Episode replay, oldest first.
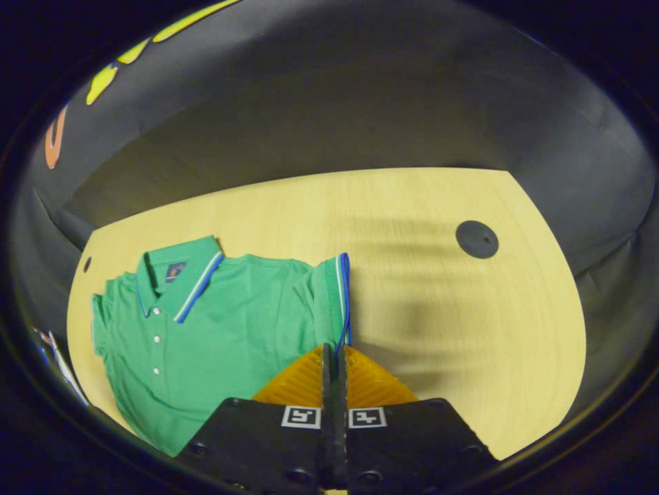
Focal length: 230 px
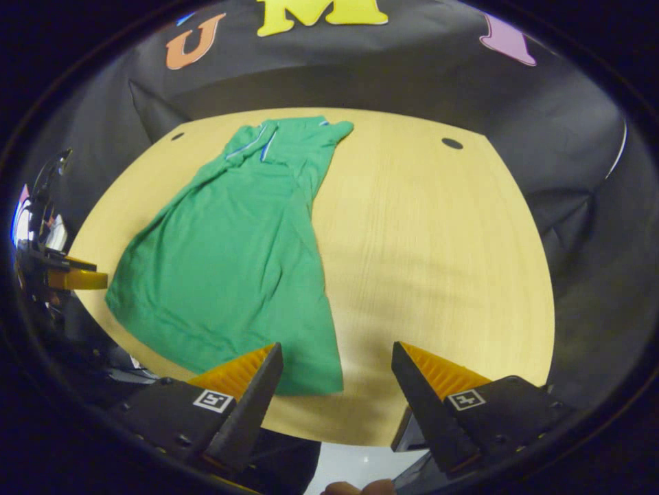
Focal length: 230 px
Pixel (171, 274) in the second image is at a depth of 24.0 cm.
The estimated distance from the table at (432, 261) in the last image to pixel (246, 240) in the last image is 23.3 cm.
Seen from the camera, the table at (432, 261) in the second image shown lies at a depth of 24.3 cm.
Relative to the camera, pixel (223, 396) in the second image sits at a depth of 6.4 cm.
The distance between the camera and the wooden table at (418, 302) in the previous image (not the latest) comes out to 17.9 cm.
